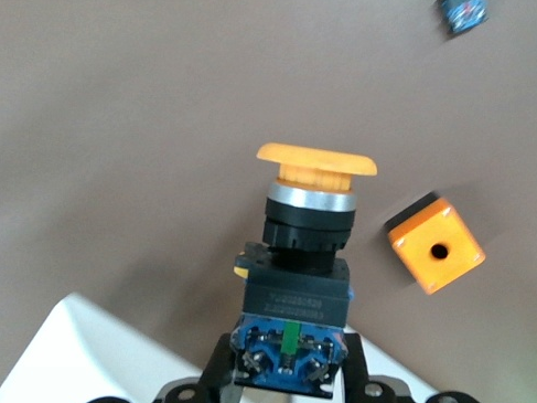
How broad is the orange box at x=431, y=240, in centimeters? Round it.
8 centimeters.
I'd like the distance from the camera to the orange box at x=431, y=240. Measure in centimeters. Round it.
46 centimeters.
